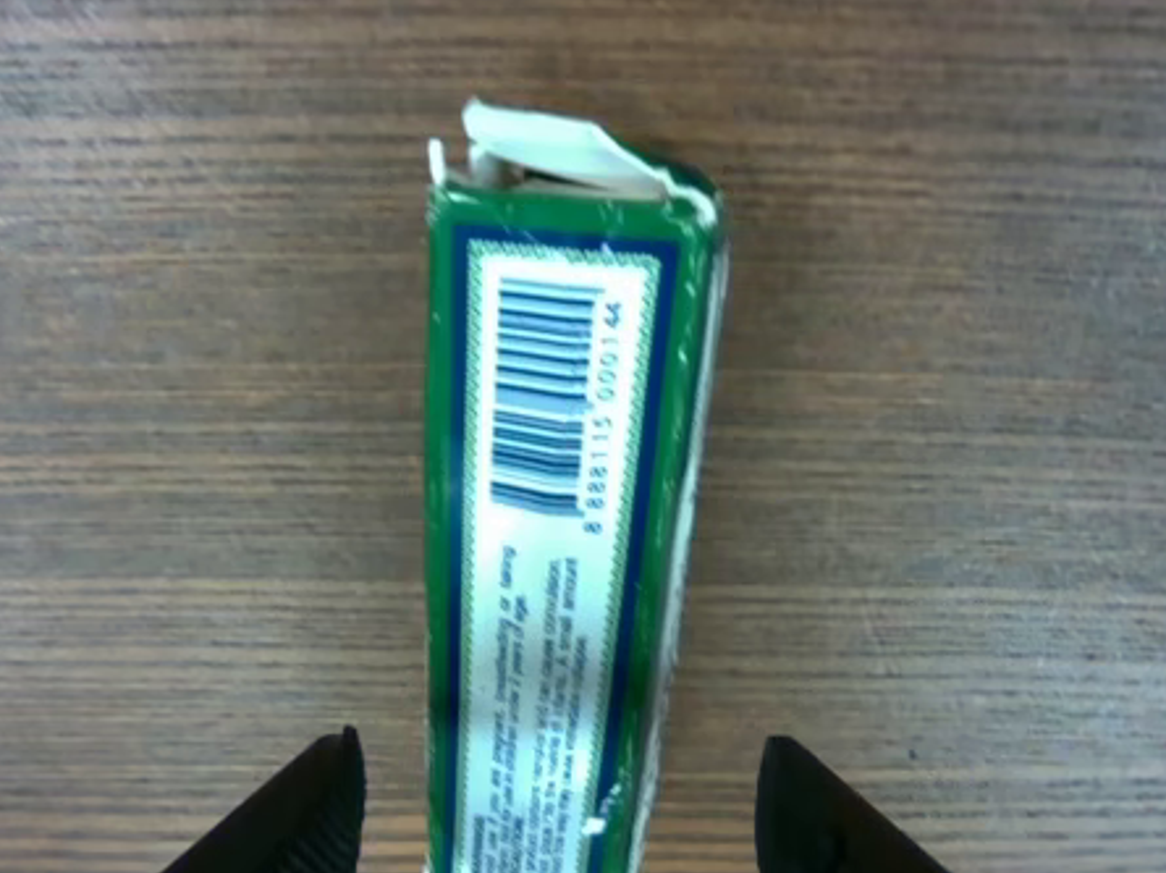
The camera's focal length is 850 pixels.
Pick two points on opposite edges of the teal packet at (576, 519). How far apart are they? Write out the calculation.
Physical size: about 2.8 cm
Edge pixels: (427, 518), (689, 521)
Size in the image = sqrt((689 - 427)^2 + (521 - 518)^2) = 262 px
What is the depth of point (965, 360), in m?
0.115
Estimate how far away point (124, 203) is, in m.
0.108
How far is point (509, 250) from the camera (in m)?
0.078
